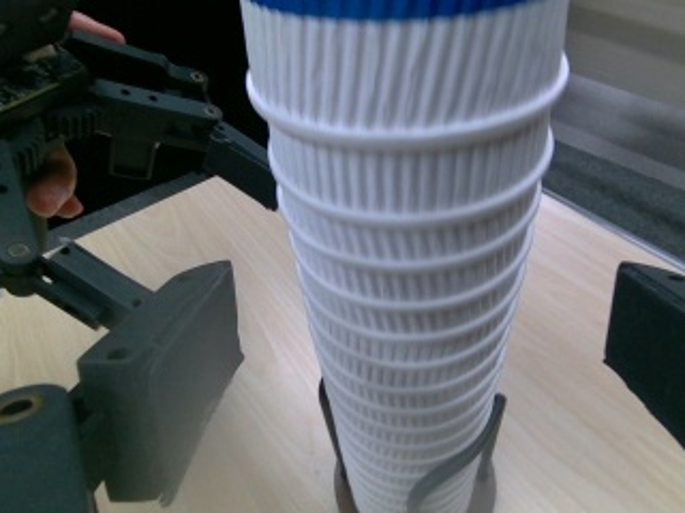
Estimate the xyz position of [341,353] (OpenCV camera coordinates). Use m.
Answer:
(0.000, 0.032, 0.155)

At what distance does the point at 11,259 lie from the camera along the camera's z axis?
0.139 metres

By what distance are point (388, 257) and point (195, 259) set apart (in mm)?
416

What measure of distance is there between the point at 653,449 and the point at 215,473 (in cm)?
31.1

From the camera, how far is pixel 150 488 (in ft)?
0.229

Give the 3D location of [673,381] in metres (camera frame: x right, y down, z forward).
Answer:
(0.055, 0.021, 0.072)

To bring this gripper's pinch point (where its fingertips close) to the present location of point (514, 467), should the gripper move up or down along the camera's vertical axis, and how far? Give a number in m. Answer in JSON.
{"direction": "down", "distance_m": 0.140}

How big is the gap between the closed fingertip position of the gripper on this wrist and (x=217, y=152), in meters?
0.128

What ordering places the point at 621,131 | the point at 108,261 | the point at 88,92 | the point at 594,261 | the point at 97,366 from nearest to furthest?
1. the point at 97,366
2. the point at 88,92
3. the point at 594,261
4. the point at 108,261
5. the point at 621,131

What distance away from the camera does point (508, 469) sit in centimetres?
31.3

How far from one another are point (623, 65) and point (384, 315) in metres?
1.656

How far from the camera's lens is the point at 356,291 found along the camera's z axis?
0.423 ft

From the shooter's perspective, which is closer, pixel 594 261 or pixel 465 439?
pixel 465 439

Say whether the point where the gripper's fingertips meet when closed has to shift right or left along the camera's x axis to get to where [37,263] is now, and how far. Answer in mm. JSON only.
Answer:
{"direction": "left", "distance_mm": 107}

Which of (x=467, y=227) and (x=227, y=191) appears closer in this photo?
(x=467, y=227)

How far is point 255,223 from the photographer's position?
527mm

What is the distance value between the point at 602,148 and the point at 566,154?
0.412 feet

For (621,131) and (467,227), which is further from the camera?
(621,131)

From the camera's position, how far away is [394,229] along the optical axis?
0.110m

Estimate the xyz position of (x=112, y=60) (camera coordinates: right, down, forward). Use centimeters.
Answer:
(-9.6, -8.3, 20.3)

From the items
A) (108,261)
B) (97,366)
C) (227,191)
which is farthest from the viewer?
(227,191)

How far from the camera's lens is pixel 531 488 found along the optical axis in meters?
0.302

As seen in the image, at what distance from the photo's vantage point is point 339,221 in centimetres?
11.4

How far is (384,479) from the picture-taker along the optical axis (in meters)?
0.212

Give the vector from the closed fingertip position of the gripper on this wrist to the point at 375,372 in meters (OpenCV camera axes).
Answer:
(-0.007, 0.032, 0.042)

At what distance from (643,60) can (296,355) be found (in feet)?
4.929

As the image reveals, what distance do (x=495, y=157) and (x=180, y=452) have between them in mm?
82
